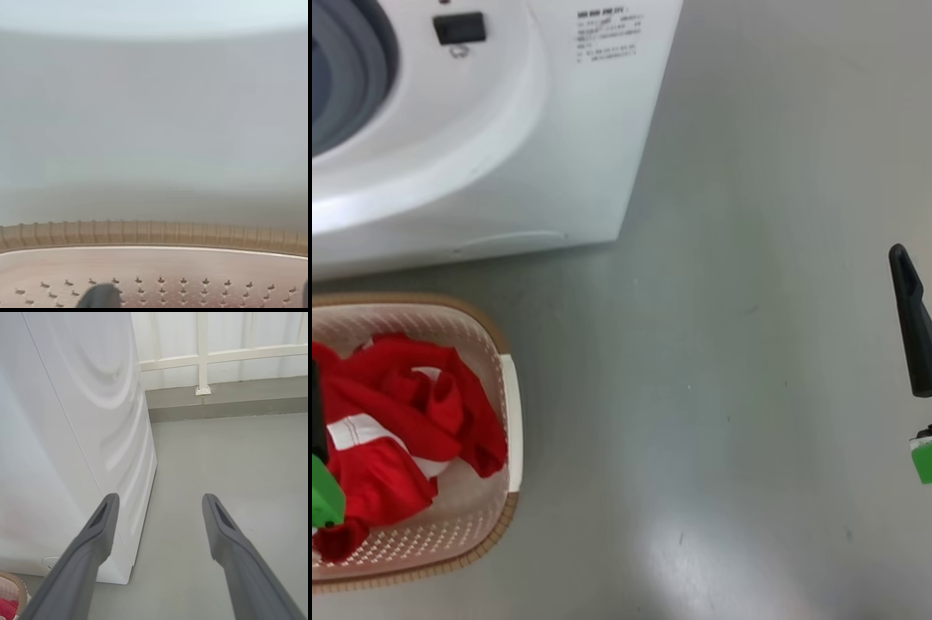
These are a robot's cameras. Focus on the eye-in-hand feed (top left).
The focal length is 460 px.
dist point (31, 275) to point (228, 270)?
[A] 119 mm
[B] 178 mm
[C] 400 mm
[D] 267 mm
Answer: A
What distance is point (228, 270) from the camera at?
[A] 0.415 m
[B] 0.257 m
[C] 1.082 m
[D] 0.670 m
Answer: B
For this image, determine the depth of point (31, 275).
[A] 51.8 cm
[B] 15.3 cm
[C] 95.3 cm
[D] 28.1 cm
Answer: D
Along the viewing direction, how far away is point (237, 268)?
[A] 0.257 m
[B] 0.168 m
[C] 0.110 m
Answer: A
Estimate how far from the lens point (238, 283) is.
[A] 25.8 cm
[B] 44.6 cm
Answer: A
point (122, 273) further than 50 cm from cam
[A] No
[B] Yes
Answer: A
